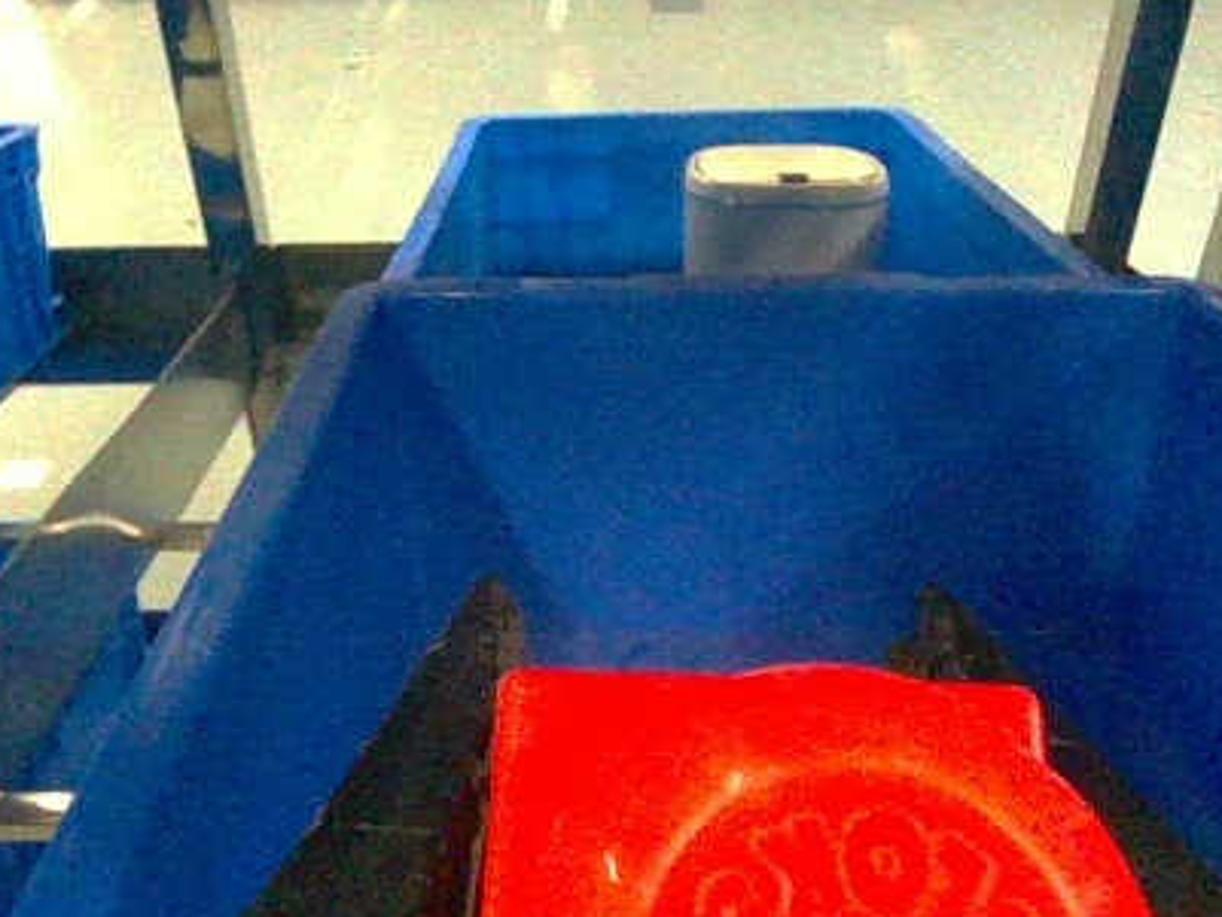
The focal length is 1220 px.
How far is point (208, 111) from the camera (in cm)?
86.5
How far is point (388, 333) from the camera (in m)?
0.491
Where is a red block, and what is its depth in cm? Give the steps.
Location: (802, 866)
Endpoints: (483, 854), (1122, 854)
Apparent size = 1122 - 483 = 639 px
Physical size ≈ 3.3 cm
Distance = focal length · physical size / apparent size = 1220 · 3.3 / 639 = 6.3 cm
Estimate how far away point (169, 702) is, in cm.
27.3
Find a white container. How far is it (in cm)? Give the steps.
Location: (787, 208)
Endpoints: (684, 210), (888, 210)
Apparent size = 888 - 684 = 204 px
Physical size ≈ 13.3 cm
Distance = focal length · physical size / apparent size = 1220 · 13.3 / 204 = 79.5 cm
